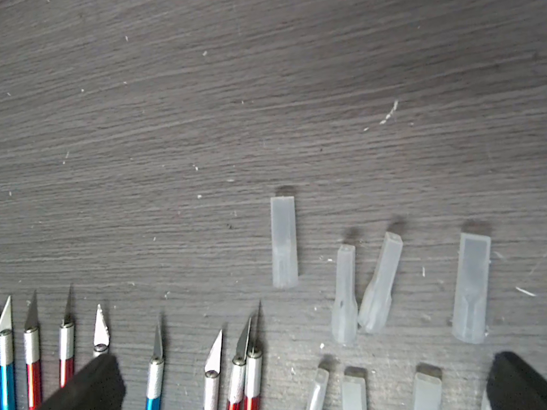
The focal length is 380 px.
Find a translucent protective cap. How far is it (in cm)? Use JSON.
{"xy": [473, 275], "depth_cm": 16.0}
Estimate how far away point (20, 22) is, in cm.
25.3
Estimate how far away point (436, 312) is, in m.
0.17
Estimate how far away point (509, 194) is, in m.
0.16
